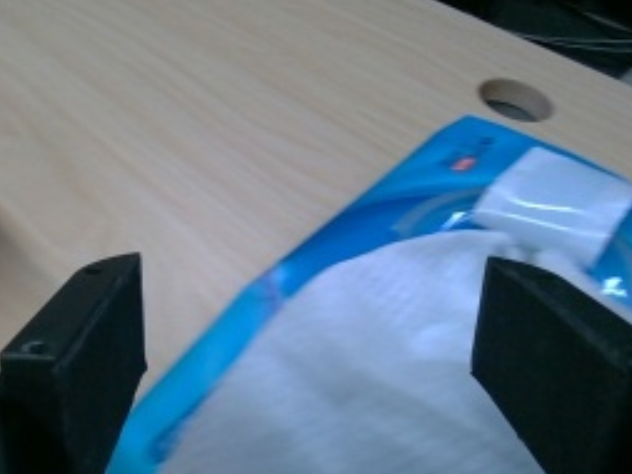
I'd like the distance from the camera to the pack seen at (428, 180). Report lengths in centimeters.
21
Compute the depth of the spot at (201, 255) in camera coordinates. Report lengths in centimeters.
25
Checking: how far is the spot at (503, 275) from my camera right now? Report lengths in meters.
0.10
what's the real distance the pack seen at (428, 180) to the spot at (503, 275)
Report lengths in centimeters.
12
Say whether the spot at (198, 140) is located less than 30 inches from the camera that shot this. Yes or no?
yes
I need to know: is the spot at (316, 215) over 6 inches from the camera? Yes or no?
yes
